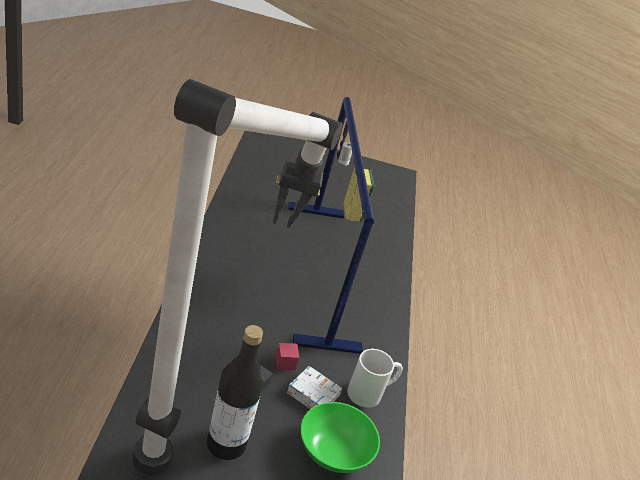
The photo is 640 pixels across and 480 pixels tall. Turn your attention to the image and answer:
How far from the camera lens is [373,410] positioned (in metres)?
1.519

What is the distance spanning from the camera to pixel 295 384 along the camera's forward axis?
1.490 metres

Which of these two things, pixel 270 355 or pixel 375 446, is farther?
pixel 270 355

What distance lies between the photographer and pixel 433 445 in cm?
266.2

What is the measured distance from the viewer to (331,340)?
1.617m

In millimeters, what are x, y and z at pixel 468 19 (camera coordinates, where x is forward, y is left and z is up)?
(4843, -997, 1481)

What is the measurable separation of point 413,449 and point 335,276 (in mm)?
1073

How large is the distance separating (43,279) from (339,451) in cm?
187.0

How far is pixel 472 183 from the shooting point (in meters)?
4.309

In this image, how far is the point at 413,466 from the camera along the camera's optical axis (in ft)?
8.419

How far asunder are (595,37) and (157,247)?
293.3 centimetres

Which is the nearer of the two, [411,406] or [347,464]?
[347,464]

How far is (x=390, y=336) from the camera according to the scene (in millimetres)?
1713

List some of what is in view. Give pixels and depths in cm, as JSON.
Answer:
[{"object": "sponge", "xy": [354, 197], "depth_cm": 160.4}, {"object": "box", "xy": [313, 388], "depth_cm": 149.2}]

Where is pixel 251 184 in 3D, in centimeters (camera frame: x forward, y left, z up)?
(208.9, 19.8, 16.1)

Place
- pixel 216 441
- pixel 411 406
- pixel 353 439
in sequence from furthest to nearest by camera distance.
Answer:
pixel 411 406 > pixel 353 439 > pixel 216 441

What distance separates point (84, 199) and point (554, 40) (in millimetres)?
3012

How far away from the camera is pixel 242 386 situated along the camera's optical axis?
122.9 centimetres
